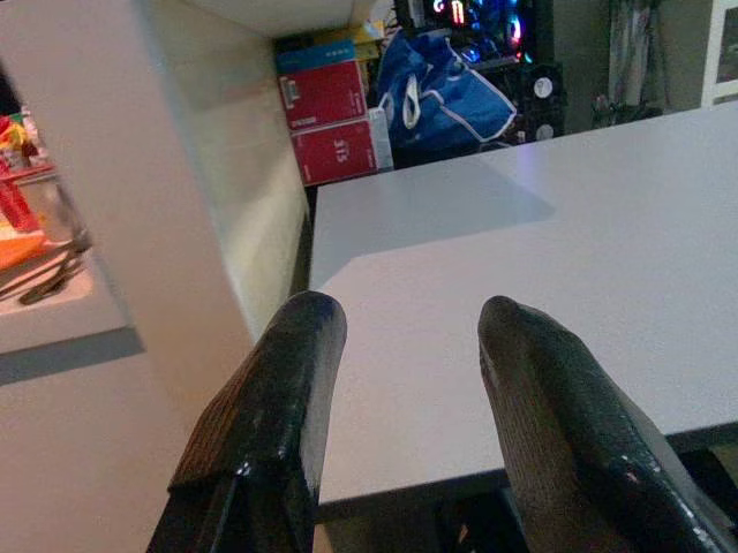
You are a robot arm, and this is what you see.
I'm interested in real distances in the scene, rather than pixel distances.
| the spot at column 652, row 355 to the spot at column 270, row 410 dist | 28.6cm |
| distance camera to the spot at column 424, row 286 | 42.0cm |
| line length the spot at column 567, row 425 to the spot at column 62, row 52 | 31.6cm |
| distance from camera to the spot at column 652, row 355 | 28.2cm |
